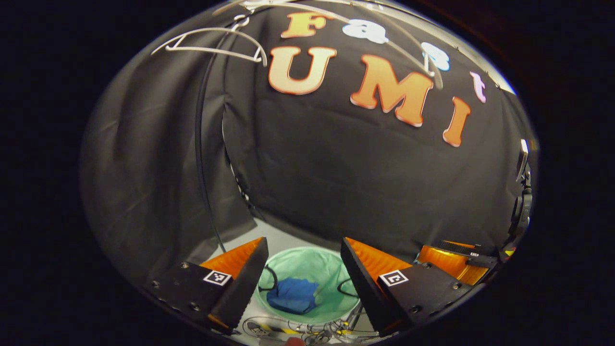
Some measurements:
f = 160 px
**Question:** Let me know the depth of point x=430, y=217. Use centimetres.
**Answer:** 73.5 cm.

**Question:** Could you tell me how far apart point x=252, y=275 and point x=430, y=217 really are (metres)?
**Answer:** 1.089 m.

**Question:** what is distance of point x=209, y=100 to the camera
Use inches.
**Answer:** 22.5 in.

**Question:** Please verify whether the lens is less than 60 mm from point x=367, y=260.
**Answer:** No.

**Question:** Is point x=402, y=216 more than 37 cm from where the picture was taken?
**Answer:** Yes.

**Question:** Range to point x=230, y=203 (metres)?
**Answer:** 0.906 m.

